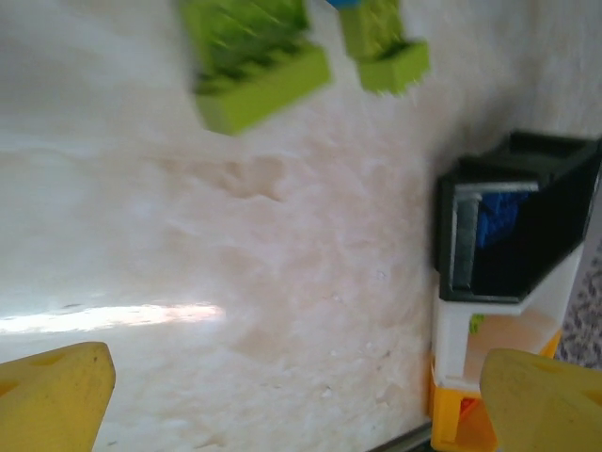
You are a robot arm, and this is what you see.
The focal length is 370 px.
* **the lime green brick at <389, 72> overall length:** 4.2 cm
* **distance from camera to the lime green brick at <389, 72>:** 21.8 cm
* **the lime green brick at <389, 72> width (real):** 2.2 cm
